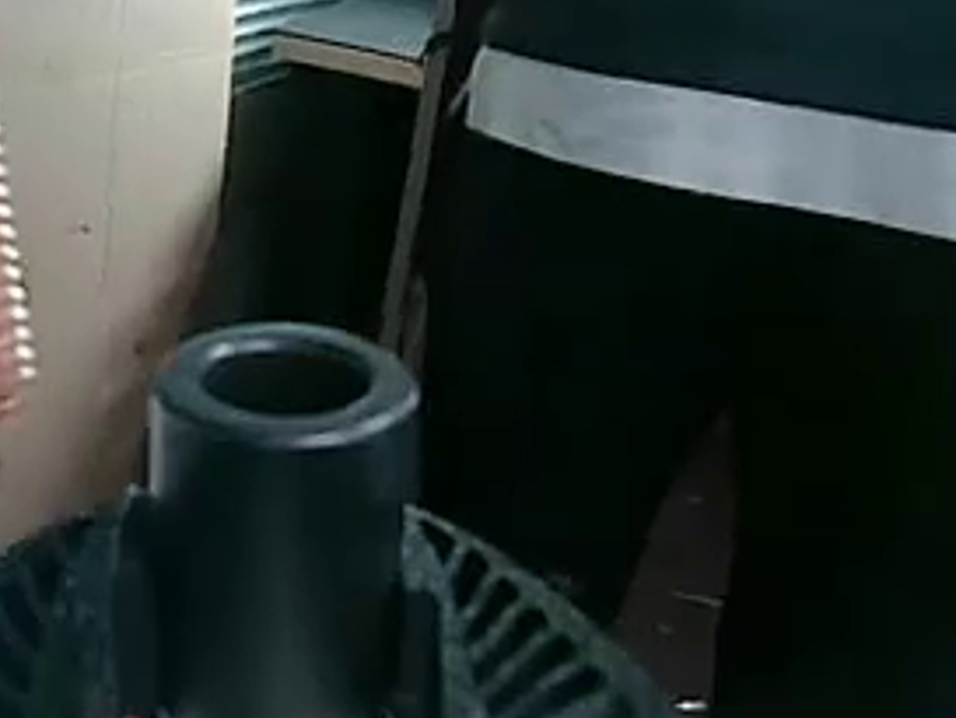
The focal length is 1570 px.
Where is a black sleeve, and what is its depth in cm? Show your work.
Position in the image: (281, 579)
Edges: (148, 578), (403, 593)
Size in the image = √((403 - 148)² + (593 - 578)²) = 255 px
Actual size ≈ 2.2 cm
Depth = focal length · actual size / size in the image = 1570 · 2.2 / 255 = 13.5 cm
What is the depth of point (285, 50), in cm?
171.2
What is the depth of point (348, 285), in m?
2.06
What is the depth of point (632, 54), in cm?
87.4
